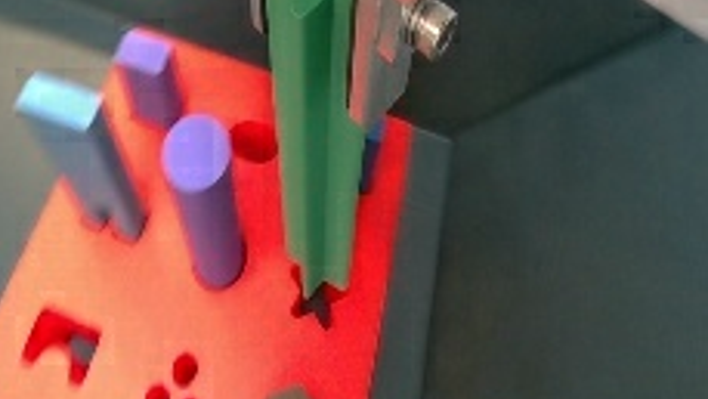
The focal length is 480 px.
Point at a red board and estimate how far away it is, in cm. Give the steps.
Pixel: (143, 304)
Opposite edges: (14, 278), (377, 342)
Span in the image = sqrt((377 - 14)**2 + (342 - 278)**2) = 369 px
True span ~ 23.1 cm
Distance = focal length * true span / span in the image = 480 * 23.1 / 369 = 30.0 cm
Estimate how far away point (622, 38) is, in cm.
32.6
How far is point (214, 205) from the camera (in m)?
0.238
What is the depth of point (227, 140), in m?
0.234
